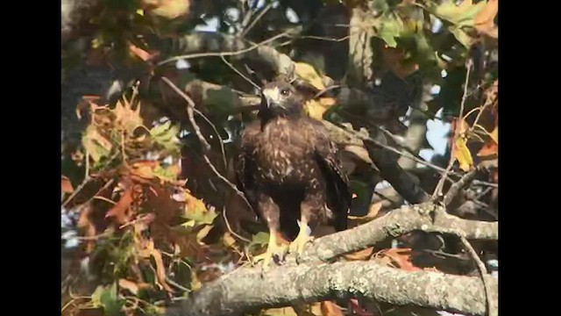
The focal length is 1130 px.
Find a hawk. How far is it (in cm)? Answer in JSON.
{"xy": [290, 170], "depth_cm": 277.0}
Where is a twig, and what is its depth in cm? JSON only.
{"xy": [222, 144], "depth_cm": 278.3}
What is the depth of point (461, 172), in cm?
273.6
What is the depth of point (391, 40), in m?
2.759
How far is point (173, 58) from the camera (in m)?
2.794
